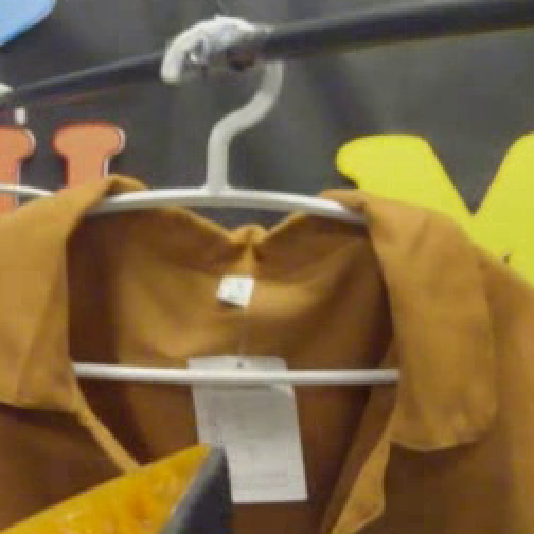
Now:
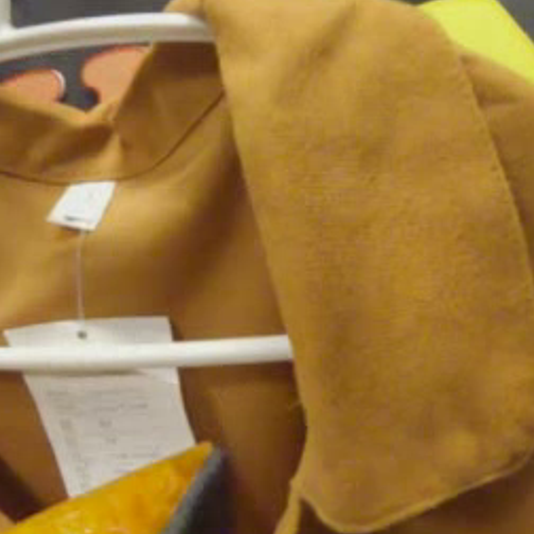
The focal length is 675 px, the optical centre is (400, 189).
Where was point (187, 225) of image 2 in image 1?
[312, 310]
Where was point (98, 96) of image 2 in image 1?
[67, 162]
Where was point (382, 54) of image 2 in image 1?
[441, 242]
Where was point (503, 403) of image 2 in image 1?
[479, 403]
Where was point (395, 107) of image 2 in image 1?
[446, 268]
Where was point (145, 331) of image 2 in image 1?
[271, 364]
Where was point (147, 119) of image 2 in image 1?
[285, 247]
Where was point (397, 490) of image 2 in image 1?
[435, 437]
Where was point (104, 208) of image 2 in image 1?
[251, 294]
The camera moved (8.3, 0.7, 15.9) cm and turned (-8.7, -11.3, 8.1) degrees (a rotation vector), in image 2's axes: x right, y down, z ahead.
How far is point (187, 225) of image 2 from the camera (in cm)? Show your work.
Same point in image 1: (312, 310)
Lens distortion: too large to triangulate
Estimated depth ~ 17.1 cm
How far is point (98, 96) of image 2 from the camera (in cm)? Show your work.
Same point in image 1: (67, 162)
Lens distortion: too large to triangulate
Estimated depth ~ 82.6 cm
